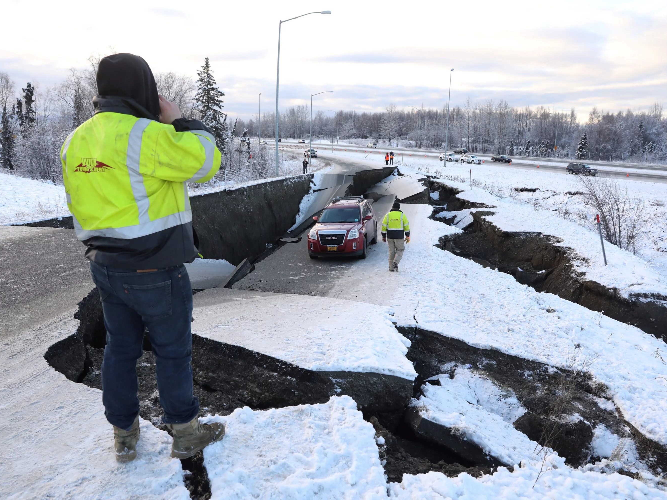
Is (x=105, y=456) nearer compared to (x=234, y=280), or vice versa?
(x=105, y=456)

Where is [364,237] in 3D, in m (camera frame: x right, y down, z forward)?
(0.94, -0.40, 13.05)

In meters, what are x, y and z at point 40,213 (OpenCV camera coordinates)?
(-7.08, -0.89, 10.05)

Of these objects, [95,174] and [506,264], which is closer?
[95,174]

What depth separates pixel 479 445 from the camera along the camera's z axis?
166 inches

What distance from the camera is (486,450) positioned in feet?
13.7

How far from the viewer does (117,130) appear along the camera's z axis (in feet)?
7.22

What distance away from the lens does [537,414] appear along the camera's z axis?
17.8 feet

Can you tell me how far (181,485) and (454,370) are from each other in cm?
456

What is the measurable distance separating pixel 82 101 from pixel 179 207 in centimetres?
5082

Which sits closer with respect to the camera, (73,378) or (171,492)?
(171,492)

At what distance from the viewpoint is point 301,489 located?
2.48 metres

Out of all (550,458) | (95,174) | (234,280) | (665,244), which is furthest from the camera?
(665,244)

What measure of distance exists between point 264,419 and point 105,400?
112 cm

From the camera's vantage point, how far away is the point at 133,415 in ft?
8.35

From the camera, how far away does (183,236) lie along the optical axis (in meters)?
2.40

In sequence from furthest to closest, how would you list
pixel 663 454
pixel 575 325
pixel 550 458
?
pixel 575 325, pixel 663 454, pixel 550 458

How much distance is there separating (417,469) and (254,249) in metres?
12.8

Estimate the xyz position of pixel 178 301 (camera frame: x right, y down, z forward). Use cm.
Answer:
(-88, 29, 239)

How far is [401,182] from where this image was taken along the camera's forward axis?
3096 centimetres

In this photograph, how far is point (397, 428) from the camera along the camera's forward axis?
4.54 metres

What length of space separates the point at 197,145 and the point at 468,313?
7.26 m

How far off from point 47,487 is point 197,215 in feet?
32.5
